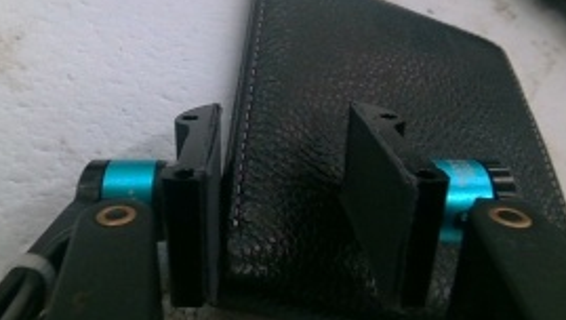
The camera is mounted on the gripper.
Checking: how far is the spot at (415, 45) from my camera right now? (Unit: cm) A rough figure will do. 16 centimeters
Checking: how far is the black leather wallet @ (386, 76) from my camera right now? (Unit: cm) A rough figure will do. 14 centimeters
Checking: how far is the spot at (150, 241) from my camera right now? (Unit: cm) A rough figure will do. 6 centimeters
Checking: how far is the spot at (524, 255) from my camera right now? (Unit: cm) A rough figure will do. 6 centimeters
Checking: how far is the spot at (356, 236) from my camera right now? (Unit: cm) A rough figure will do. 9 centimeters
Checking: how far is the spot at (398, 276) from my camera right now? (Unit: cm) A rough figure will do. 8 centimeters
